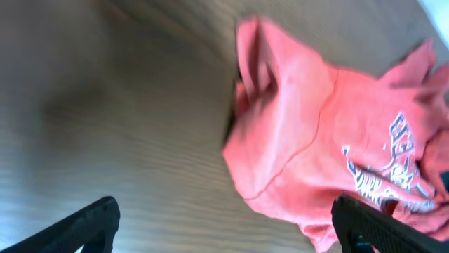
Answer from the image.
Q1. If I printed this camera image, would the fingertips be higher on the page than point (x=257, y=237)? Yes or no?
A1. Yes.

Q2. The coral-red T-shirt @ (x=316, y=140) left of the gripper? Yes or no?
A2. no

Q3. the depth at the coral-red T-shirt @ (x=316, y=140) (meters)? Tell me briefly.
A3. I'd say 0.270 metres.

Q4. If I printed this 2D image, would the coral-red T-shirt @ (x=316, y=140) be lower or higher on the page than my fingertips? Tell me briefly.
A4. In the 2D image, the coral-red T-shirt @ (x=316, y=140) appears higher than the fingertips.

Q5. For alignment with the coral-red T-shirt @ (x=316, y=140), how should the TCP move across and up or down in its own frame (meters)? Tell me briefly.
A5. Go 0.108 metres right and 0.062 metres down.

